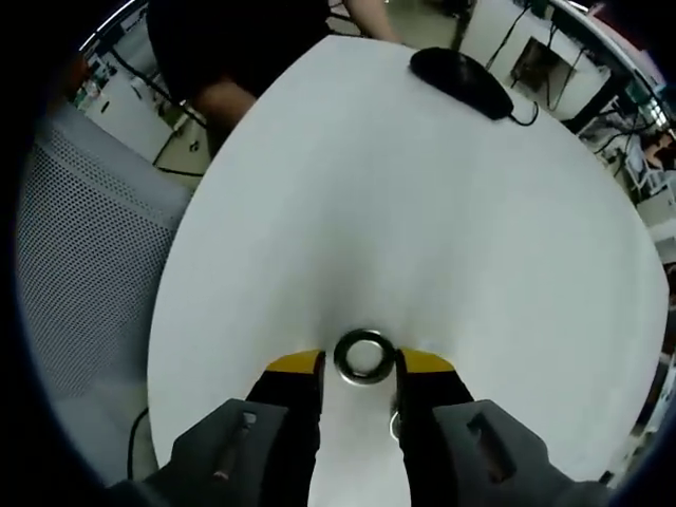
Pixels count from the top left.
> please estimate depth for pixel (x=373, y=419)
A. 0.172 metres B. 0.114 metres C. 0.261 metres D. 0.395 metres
B
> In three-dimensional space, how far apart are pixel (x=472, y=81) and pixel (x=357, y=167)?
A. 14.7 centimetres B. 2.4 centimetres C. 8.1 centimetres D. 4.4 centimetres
A
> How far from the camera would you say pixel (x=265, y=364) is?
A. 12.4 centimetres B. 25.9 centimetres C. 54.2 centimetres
A
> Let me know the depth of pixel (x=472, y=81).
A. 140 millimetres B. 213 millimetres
A
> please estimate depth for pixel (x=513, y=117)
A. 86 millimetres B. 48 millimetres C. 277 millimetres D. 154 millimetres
D
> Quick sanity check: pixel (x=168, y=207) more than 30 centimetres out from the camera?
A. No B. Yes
A
